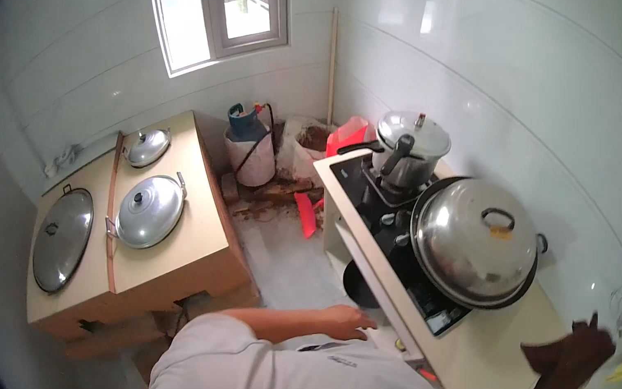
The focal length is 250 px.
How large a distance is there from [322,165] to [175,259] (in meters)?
0.744

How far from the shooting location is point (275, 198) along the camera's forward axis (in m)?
1.900

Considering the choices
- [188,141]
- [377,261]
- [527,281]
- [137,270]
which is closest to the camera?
[527,281]

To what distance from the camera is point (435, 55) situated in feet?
2.783

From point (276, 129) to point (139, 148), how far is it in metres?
1.091

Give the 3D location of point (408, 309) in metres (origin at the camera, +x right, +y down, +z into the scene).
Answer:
(0.280, 0.342, 0.653)

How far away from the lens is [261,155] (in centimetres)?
168.9

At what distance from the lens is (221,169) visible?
1875 millimetres

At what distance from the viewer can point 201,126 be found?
172.6 centimetres

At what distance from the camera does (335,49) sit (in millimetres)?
1642

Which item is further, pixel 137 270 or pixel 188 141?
pixel 188 141

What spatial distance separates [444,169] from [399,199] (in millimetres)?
244

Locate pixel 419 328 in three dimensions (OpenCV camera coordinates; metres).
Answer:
(0.304, 0.392, 0.607)

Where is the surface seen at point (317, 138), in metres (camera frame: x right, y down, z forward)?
(0.042, -0.406, 1.796)

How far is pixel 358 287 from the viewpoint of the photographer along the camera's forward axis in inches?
52.02

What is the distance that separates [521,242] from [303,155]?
1.454m

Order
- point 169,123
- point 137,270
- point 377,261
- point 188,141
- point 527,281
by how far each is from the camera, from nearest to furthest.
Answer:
point 527,281
point 377,261
point 137,270
point 188,141
point 169,123

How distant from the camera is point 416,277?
0.712 meters

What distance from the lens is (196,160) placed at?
49.84 inches

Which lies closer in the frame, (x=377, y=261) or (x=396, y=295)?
(x=396, y=295)

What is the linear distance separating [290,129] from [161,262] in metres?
1.240

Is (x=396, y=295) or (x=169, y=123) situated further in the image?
(x=169, y=123)

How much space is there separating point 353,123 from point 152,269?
1.351 meters
